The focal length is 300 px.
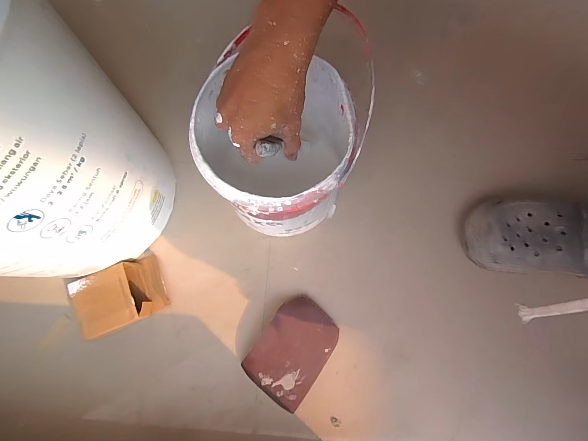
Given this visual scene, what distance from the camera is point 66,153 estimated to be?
0.26 meters

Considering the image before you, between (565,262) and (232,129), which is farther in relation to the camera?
(565,262)

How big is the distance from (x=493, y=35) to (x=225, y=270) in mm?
675

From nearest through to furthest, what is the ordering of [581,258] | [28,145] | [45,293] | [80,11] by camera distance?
[28,145], [581,258], [45,293], [80,11]

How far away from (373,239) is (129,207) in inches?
14.28

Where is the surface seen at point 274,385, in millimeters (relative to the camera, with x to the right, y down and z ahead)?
(-27, 229, 424)

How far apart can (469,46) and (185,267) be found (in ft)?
2.21

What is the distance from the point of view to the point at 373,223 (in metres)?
0.52

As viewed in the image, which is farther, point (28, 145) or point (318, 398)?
point (318, 398)

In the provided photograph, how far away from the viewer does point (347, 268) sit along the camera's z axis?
0.49 meters

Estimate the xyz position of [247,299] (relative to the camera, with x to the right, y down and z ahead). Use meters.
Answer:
(-0.070, 0.120, 0.463)

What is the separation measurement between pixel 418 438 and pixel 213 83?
52.8 centimetres

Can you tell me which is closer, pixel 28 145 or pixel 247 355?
pixel 28 145

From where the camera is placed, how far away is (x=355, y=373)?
0.44 metres

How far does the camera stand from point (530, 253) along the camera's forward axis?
0.42m

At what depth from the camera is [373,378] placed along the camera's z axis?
0.44 m

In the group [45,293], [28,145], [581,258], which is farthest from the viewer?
[45,293]

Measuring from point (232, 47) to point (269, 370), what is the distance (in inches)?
16.14

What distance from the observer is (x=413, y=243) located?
516mm

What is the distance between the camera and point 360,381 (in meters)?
0.43

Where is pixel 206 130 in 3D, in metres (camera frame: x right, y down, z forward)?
(-0.108, -0.110, 0.373)

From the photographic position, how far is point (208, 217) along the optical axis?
0.50 metres

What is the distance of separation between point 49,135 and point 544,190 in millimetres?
643
